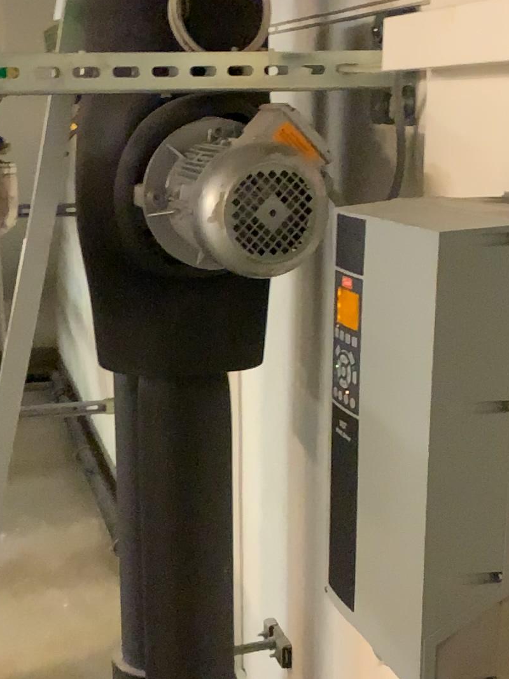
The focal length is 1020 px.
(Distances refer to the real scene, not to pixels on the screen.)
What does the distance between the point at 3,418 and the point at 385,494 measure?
61.6 inches

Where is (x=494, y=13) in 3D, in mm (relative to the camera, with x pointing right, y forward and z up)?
(223, 956, 303)

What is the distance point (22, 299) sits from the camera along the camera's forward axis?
2.30 m

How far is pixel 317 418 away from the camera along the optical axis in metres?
1.66

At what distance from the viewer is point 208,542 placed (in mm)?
1649

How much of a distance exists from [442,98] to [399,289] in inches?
14.8

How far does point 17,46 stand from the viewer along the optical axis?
3846mm

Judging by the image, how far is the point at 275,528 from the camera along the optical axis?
2.07 m

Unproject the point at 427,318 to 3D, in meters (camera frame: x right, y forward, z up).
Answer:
(0.14, 0.82, 0.02)

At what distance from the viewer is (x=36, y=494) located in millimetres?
4215

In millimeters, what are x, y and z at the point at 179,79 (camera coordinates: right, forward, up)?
(-98, 1334, 340)

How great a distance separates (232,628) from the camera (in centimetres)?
218

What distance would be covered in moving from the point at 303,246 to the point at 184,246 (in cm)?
41

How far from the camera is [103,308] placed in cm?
149

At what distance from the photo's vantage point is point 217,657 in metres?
1.75
